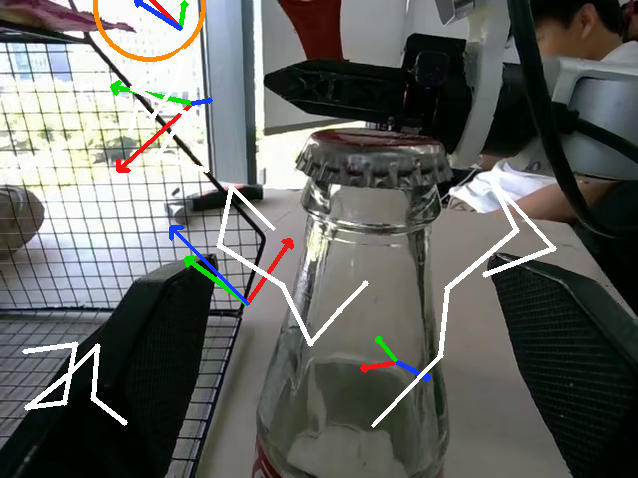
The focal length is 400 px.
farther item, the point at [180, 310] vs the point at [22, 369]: point at [22, 369]
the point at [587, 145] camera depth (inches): 6.8
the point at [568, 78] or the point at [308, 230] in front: point at [308, 230]
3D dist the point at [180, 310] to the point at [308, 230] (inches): 1.2
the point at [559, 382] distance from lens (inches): 2.8
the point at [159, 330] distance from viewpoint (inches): 2.6
